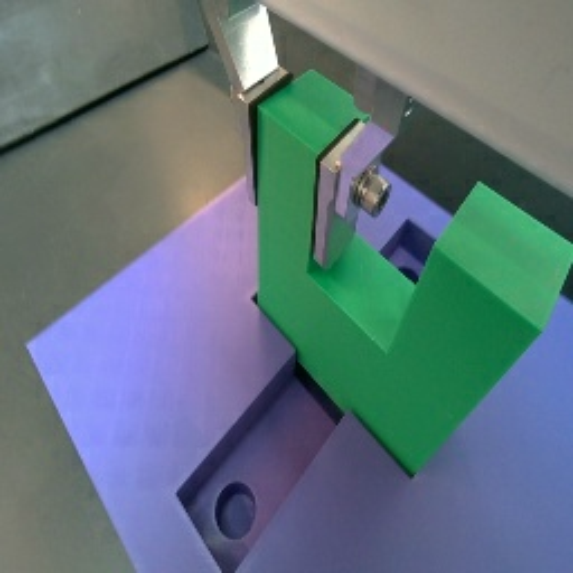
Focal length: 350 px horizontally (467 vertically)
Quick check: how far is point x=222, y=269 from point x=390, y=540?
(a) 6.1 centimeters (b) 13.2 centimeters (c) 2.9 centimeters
b
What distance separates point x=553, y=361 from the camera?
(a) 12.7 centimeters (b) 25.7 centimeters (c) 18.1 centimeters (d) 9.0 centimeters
c
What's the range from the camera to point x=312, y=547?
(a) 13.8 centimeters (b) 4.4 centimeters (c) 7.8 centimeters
a
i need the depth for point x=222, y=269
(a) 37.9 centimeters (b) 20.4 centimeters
b
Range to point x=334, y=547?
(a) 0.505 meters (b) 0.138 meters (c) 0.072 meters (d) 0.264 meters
b
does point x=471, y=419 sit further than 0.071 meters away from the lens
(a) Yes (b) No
a
